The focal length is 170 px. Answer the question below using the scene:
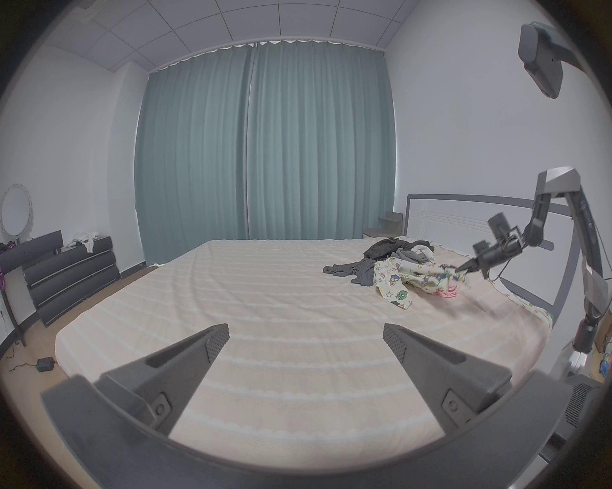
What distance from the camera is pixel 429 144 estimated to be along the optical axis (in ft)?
3.542

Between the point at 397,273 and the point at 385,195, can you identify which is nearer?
the point at 397,273

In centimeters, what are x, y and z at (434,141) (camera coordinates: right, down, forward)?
(107.7, -86.1, 101.3)

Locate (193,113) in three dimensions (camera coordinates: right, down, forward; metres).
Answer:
(-1.305, -1.528, 1.371)

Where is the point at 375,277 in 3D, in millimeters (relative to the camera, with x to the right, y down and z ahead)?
(301, 142, 673)

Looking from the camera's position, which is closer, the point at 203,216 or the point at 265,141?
the point at 265,141

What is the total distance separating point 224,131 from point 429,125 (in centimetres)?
202.1

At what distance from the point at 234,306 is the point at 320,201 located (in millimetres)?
1441

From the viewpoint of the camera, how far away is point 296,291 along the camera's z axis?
0.633 meters

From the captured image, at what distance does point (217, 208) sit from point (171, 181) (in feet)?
2.379

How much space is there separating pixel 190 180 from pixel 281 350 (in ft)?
6.648

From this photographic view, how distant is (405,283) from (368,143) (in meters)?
1.650

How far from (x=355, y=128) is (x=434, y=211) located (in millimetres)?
1210

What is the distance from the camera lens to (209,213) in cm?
169.0

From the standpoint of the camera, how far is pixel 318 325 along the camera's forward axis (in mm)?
446

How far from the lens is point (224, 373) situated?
0.275 metres

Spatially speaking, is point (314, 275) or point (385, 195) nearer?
point (314, 275)

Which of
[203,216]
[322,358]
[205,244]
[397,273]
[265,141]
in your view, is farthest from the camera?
[203,216]

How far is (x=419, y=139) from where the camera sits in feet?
3.874

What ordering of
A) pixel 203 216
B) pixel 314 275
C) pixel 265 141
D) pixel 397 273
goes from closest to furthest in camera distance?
pixel 397 273
pixel 314 275
pixel 265 141
pixel 203 216

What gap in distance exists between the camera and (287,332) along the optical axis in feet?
1.370

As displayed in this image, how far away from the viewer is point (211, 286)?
0.651 m

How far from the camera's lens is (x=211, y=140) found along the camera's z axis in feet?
4.859
